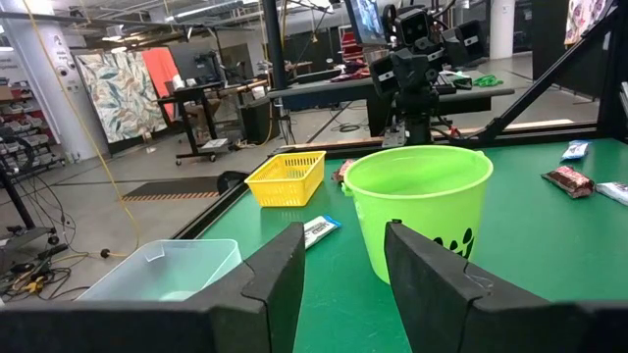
Q1. For a grab at the centre of this view, which way would the grab be too far relative to the lime-green bucket at [417, 184], right or left?
A1. Left

Q2. If you stood in front of the camera facing into its lens, which hand would be on the side of the lime-green bucket at [417, 184]: right or left?
A2. Left

